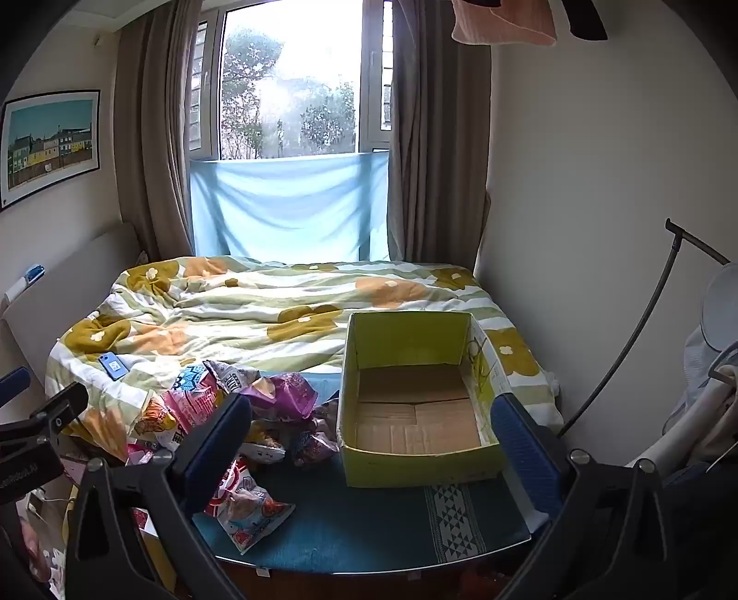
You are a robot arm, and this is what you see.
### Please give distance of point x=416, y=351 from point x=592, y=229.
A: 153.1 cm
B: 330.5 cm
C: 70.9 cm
C: 70.9 cm

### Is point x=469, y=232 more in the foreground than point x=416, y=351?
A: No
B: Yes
A: No

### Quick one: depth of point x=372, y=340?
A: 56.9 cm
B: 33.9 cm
A: 56.9 cm

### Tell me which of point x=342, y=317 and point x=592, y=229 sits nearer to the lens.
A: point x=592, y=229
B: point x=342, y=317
A: point x=592, y=229

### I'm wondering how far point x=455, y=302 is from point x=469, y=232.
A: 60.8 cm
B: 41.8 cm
A: 60.8 cm

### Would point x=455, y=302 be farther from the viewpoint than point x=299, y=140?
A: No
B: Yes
A: No

